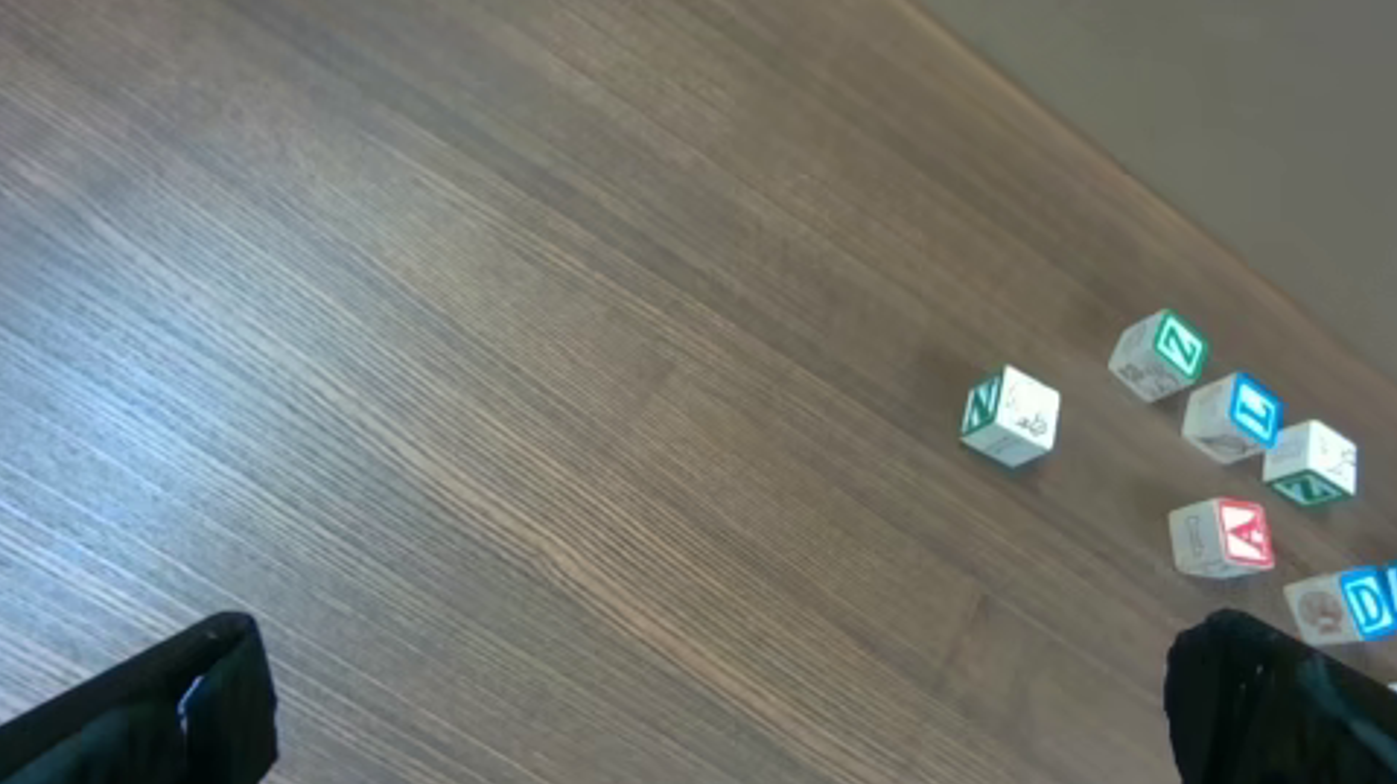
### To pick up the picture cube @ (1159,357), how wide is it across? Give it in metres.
Around 0.042 m.

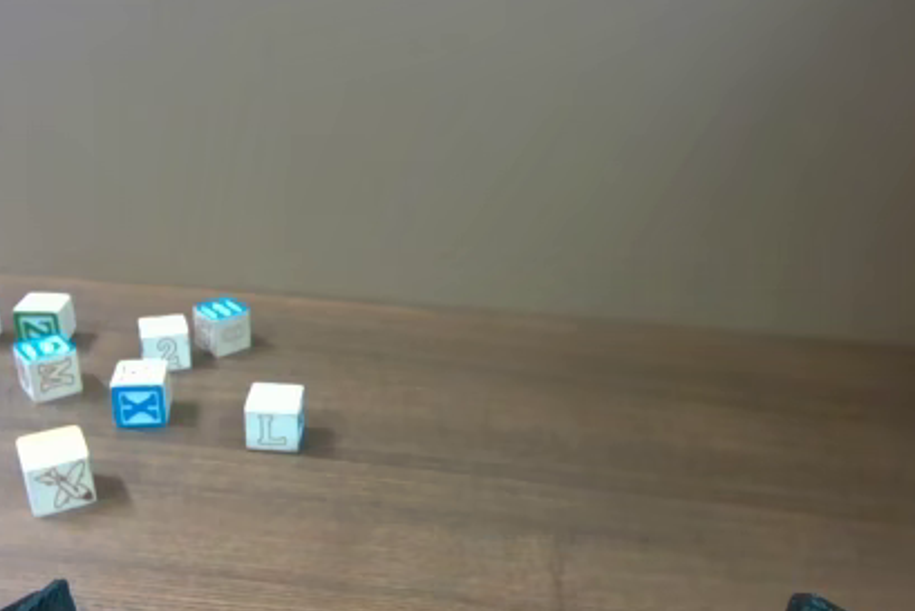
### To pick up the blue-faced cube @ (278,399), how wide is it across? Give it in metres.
Around 0.032 m.

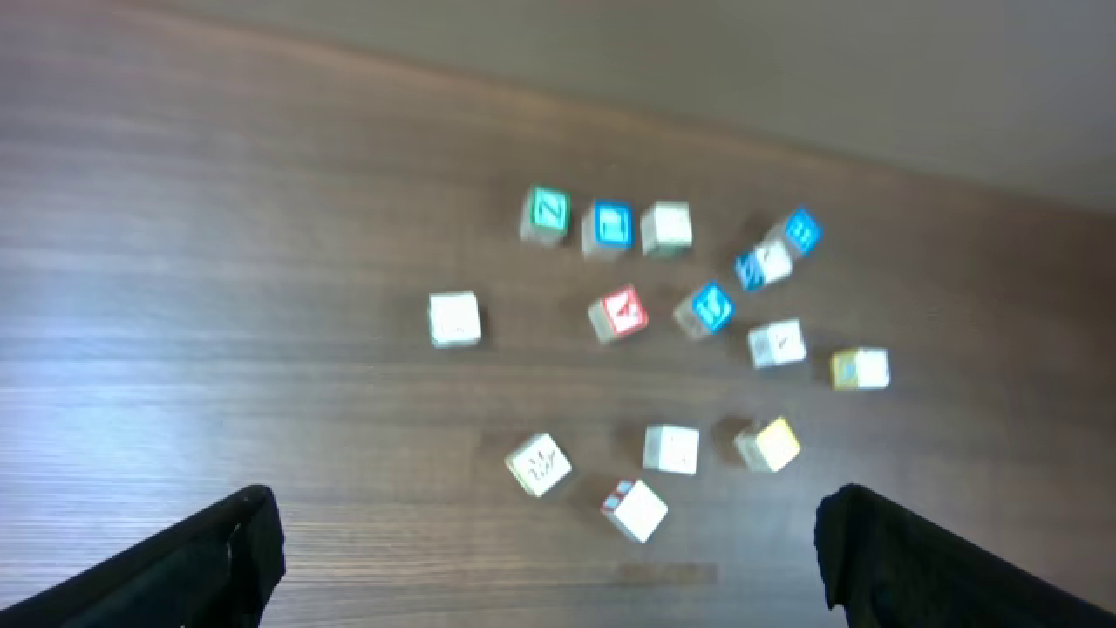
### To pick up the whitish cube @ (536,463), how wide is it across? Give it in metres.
Around 0.033 m.

